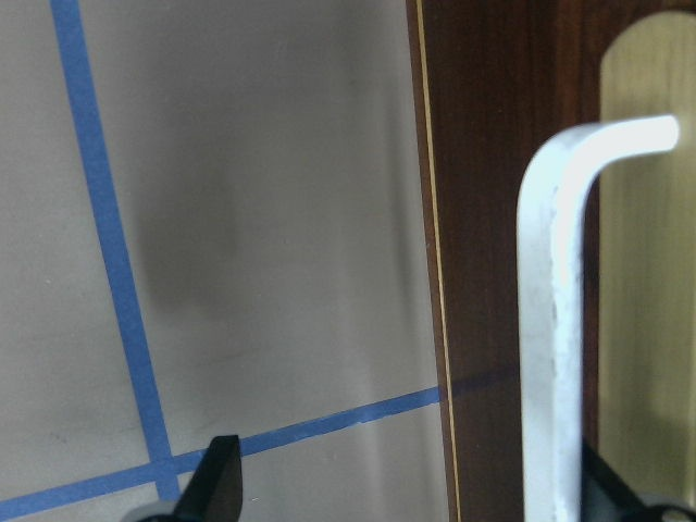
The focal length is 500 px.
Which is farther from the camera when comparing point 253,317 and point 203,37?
point 253,317

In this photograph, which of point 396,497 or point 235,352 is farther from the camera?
point 396,497

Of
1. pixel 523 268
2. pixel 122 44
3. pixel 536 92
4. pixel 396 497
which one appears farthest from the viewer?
pixel 396 497

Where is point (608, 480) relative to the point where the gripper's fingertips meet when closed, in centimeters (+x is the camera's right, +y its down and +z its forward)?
(4.7, -0.8, -4.5)

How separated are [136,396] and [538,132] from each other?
206 millimetres

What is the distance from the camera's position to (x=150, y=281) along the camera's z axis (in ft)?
0.747

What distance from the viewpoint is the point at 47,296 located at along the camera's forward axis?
215 mm

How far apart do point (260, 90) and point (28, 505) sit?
0.215 m

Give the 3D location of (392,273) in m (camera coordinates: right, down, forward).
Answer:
(0.022, 0.006, 0.267)

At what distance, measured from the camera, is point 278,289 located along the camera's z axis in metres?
0.248

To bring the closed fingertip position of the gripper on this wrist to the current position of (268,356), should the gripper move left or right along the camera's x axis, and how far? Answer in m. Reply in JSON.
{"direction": "left", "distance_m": 0.054}

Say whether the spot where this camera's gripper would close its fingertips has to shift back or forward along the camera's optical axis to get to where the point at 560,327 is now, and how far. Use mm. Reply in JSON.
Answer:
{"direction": "back", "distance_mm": 36}

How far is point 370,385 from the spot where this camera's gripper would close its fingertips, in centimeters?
11.5

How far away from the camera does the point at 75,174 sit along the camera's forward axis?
21.0 cm

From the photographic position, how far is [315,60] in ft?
0.769

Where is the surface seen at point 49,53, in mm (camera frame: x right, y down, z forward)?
(-120, -83, 200)

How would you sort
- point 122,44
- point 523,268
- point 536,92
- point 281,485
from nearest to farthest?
point 523,268, point 536,92, point 122,44, point 281,485

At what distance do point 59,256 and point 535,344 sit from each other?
7.56 inches

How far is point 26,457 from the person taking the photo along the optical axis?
224 millimetres

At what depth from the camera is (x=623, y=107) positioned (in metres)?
0.132

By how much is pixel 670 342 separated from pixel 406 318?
0.156 meters

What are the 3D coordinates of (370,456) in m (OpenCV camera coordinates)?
(0.011, 0.108, 0.283)

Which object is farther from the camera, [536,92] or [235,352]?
[235,352]

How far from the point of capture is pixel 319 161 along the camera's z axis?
24.3cm

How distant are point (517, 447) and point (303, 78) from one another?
195 mm

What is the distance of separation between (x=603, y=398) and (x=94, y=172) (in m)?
0.209

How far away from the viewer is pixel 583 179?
0.395ft
